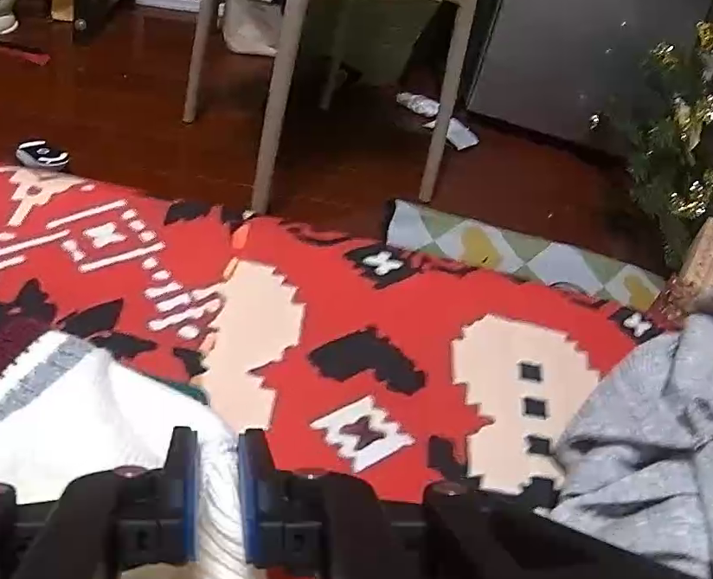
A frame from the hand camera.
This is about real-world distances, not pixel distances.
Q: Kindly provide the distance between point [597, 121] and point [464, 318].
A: Approximately 53.4 inches.
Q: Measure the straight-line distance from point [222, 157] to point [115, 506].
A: Approximately 45.2 inches.
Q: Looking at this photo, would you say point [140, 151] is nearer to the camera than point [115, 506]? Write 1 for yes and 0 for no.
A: 0
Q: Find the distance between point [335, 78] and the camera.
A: Approximately 53.9 inches.
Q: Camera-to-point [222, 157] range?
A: Approximately 46.2 inches.
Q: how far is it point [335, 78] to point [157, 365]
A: Approximately 49.7 inches.
